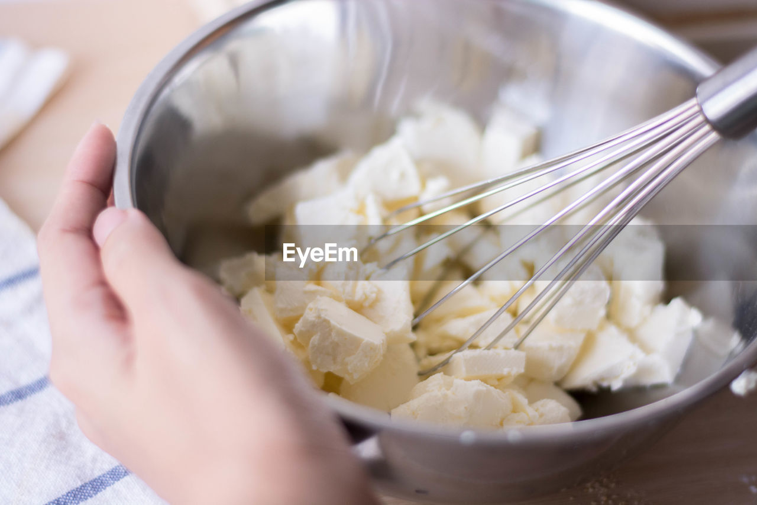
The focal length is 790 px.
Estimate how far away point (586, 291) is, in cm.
29.8
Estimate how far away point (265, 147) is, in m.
0.35
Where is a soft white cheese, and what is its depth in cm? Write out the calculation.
Pixel: (455, 402)
Edge pixels: (392, 408), (511, 405)
Span in pixels = √((511 − 392)² + (408 − 405)²) = 119 px
Actual span ≈ 3.8 cm
Depth = focal length × actual span / span in pixels = 790 × 3.8 / 119 = 25.2 cm
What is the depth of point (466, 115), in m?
0.37
